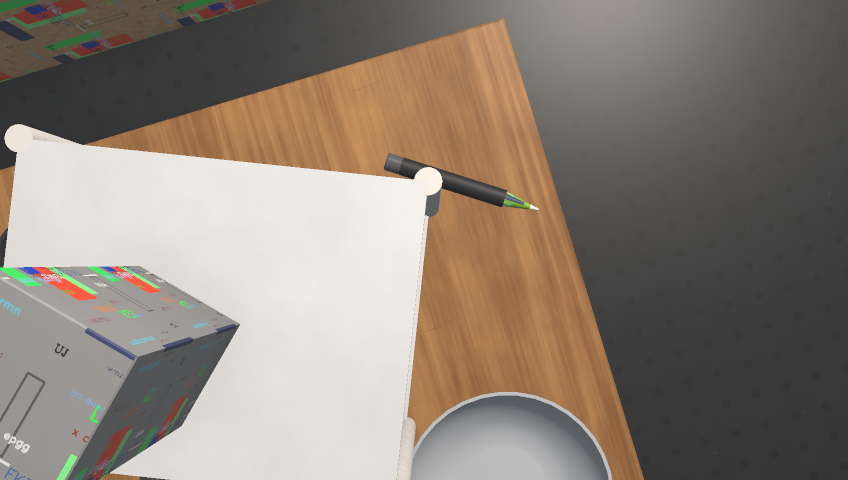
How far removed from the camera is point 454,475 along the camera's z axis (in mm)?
857

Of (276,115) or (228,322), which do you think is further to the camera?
(276,115)

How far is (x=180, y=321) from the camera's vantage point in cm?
49.7

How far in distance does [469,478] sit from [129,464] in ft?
1.176

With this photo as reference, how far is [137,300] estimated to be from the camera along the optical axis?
0.488 meters

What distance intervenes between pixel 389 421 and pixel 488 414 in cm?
27.3

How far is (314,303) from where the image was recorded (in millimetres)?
589

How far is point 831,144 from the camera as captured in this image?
60.23 inches

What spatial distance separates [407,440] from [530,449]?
0.503 feet

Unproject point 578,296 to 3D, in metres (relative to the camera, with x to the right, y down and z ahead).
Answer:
(0.141, 0.052, 0.865)

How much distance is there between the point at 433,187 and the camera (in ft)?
1.937

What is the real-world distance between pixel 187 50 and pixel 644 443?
974 millimetres

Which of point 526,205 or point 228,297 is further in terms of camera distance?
point 526,205

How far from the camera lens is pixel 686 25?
1537 millimetres

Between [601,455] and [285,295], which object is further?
[601,455]

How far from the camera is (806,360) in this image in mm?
1522

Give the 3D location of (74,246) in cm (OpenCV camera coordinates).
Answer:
(-21.8, 0.4, 59.1)

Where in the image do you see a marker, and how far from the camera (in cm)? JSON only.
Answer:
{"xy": [458, 183], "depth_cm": 85.2}
